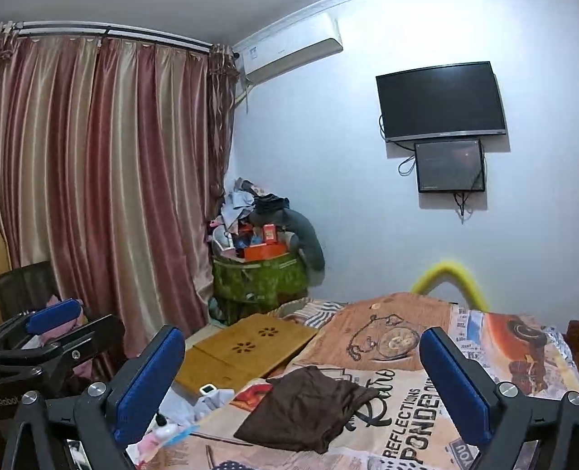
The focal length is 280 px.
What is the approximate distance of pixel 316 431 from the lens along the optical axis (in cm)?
37.5

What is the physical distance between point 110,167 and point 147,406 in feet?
6.01

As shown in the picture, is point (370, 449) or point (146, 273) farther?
point (146, 273)

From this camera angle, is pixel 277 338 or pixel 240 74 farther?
pixel 240 74

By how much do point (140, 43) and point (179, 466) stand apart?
248.2cm

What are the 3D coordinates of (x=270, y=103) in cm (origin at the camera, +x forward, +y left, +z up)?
(211.8, 16.1, 108.2)

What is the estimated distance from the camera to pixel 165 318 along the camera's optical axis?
1.64 m

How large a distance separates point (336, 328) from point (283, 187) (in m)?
1.44

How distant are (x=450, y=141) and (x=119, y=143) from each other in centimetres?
202.5

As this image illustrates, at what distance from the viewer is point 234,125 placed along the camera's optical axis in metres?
2.40

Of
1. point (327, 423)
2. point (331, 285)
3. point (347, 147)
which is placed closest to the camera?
point (327, 423)

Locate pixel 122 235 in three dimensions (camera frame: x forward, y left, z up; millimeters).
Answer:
(1516, 1039, 12)

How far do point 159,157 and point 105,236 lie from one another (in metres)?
0.68

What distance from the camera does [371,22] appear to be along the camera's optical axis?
4.841 ft

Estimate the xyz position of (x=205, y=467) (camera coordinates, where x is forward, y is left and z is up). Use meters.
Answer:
(0.306, 0.137, -0.356)

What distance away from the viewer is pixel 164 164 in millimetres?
1799

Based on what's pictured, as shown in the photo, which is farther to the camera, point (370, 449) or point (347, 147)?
point (347, 147)

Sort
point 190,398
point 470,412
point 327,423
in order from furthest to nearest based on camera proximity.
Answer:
1. point 190,398
2. point 327,423
3. point 470,412

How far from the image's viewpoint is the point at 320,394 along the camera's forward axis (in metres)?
0.50

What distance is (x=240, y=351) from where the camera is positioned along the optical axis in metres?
0.90

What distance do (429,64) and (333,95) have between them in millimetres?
710

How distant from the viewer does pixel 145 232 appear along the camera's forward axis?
163.9 cm

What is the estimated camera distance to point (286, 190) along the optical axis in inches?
84.26
